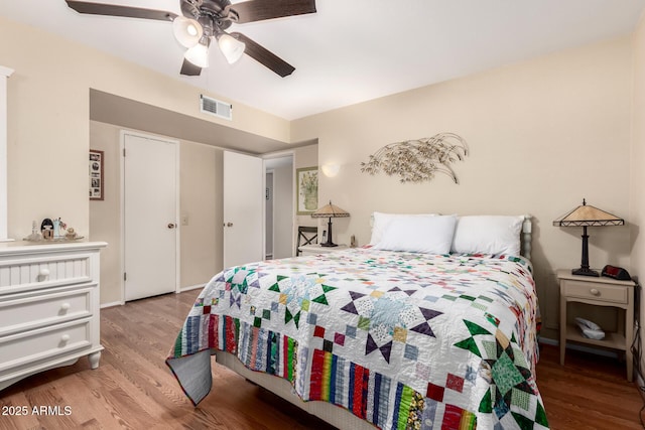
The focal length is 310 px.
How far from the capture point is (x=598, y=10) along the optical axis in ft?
6.74

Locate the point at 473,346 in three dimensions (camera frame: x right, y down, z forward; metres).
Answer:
(0.47, 0.41, 0.97)

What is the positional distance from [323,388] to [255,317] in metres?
0.48

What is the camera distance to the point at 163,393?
184cm

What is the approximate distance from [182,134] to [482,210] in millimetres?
3541

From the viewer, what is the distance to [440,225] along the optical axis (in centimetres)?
265

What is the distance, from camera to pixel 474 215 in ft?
9.60

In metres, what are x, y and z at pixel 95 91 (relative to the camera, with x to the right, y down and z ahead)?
(-1.90, -1.04, 2.60)

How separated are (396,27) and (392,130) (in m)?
1.32

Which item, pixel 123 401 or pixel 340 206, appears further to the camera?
pixel 340 206

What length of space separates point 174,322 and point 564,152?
3781 millimetres

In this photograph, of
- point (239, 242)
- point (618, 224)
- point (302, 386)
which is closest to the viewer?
point (302, 386)

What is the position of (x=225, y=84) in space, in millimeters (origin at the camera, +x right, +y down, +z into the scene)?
(-1004, -1352, 3201)

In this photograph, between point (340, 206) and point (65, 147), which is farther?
point (340, 206)

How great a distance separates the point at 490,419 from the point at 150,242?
3968 mm

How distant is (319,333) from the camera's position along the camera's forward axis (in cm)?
133

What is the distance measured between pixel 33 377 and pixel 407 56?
3623 mm

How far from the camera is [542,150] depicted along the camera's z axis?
2613 millimetres

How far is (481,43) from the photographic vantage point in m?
2.46

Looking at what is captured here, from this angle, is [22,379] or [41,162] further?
[41,162]

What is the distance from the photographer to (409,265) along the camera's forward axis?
2020 mm

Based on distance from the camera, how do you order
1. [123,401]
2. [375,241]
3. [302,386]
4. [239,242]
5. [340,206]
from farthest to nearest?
[239,242]
[340,206]
[375,241]
[123,401]
[302,386]

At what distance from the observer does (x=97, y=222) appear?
3418 mm
